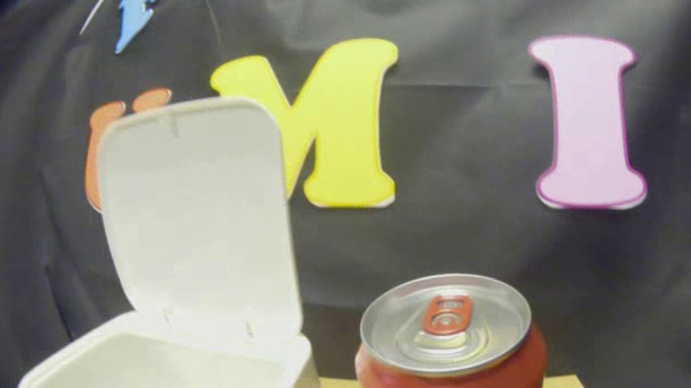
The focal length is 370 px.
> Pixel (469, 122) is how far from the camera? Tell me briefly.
It's 500 millimetres away.
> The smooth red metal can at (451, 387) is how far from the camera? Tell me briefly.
It's 83 millimetres away.
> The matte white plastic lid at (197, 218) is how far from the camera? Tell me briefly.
It's 246 millimetres away.
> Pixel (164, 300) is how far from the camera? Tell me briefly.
It's 265 millimetres away.
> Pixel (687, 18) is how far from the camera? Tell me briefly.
It's 333 millimetres away.
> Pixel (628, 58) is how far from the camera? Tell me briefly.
It's 389 millimetres away.
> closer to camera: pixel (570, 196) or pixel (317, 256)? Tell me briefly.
Pixel (570, 196) is nearer.
